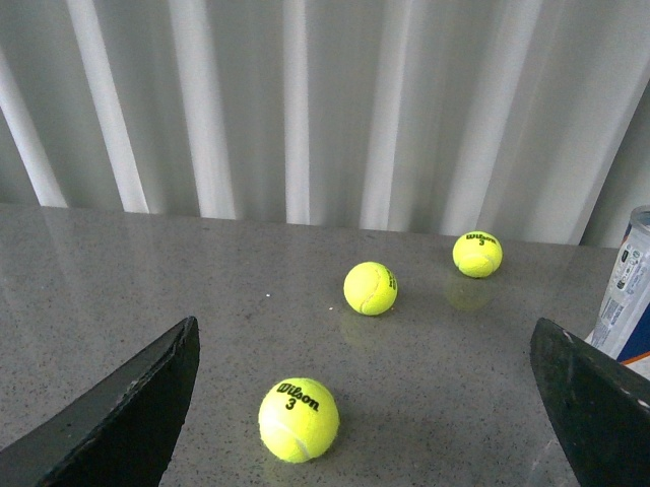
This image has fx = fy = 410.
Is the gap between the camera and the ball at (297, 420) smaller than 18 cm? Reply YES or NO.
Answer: NO.
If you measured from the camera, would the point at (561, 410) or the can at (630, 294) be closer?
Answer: point at (561, 410)
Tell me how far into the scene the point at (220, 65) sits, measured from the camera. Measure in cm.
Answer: 58.1
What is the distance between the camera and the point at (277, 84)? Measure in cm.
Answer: 60.4
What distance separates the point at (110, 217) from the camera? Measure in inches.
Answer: 27.7
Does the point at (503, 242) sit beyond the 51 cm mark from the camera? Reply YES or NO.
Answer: YES.
